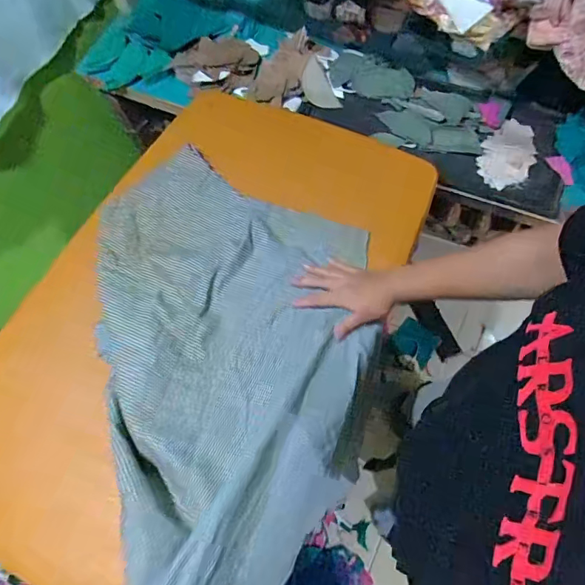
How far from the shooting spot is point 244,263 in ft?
2.235

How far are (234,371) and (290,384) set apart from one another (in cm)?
7.5

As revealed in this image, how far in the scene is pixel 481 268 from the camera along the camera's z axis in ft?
1.521

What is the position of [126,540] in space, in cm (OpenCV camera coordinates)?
(-16.2, 24.9, 48.9)

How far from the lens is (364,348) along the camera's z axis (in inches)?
24.22

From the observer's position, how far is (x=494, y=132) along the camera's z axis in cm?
83.2

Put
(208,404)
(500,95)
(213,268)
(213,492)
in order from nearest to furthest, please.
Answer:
(213,492), (208,404), (213,268), (500,95)

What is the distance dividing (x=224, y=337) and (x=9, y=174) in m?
0.976

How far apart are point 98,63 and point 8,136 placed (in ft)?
1.181

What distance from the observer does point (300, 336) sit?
629 millimetres

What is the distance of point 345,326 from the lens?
0.611 metres

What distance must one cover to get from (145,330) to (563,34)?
67.3cm

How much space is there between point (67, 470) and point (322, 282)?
395 mm

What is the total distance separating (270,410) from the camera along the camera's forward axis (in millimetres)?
588

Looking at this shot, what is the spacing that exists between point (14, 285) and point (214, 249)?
1.010 metres

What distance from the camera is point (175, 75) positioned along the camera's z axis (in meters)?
0.982

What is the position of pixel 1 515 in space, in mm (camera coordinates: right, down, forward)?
(-323, 251, 568)

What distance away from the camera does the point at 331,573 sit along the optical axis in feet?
3.667

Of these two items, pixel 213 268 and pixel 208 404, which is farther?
pixel 213 268

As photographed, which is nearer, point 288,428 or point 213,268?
point 288,428

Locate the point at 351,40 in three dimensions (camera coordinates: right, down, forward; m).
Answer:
(0.131, -0.543, 0.967)

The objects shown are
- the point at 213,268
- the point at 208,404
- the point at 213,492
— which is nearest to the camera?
the point at 213,492
